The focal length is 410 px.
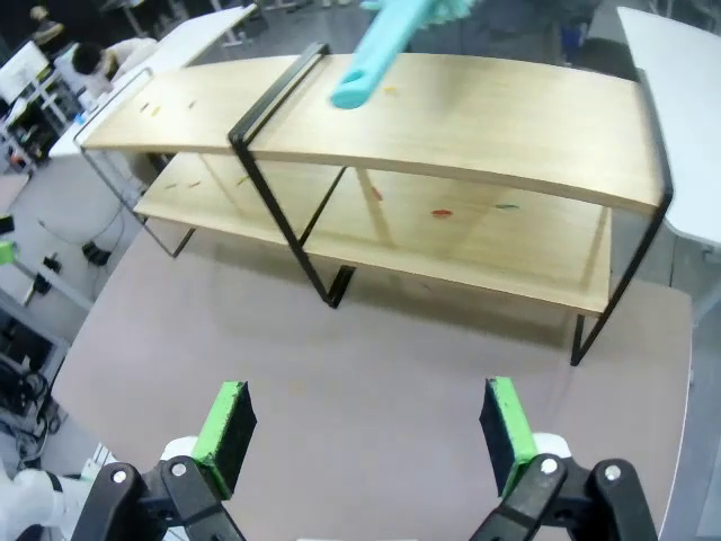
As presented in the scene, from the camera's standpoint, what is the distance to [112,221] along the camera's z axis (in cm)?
247.5

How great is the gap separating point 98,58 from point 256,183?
7.023 feet

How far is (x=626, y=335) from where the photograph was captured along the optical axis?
0.526 metres

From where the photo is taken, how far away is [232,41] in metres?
3.611

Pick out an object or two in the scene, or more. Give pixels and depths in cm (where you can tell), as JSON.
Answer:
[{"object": "duster", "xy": [384, 51]}, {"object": "shelves", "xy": [474, 113], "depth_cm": 35.3}]

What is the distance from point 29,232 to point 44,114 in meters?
1.611

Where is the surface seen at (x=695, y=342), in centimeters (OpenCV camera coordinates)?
(132.6, 25.0, 120.4)

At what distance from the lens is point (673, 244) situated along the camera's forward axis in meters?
1.394

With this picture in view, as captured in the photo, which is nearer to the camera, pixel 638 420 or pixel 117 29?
pixel 638 420

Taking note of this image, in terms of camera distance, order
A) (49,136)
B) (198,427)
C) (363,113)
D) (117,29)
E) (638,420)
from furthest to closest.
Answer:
(117,29)
(49,136)
(198,427)
(638,420)
(363,113)

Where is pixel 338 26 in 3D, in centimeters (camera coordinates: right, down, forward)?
(-19.6, -228.9, 320.6)

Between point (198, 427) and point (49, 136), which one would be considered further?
point (49, 136)

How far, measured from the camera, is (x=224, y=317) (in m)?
0.724

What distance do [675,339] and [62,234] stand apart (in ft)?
11.745

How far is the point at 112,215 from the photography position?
251.2 cm

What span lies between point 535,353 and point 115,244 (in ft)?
8.486

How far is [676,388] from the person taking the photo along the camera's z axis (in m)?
0.460

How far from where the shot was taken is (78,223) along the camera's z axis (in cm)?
261.4
